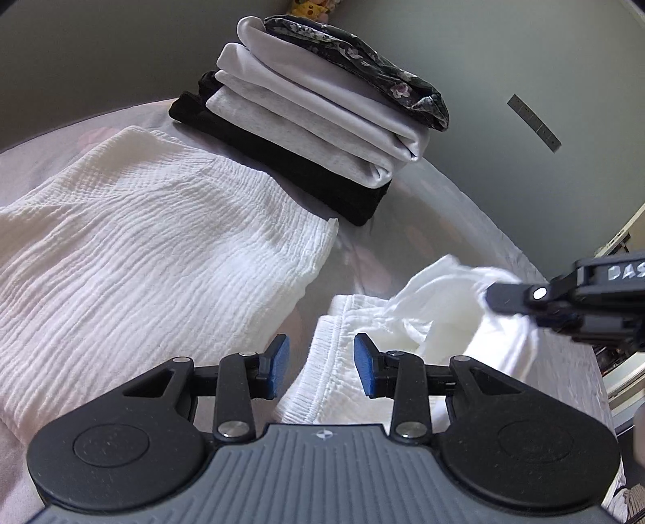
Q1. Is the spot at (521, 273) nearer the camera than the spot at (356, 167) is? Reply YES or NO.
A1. NO

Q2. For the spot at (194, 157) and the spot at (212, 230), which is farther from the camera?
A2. spot at (194, 157)

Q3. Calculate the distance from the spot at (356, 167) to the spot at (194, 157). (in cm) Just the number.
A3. 17.7

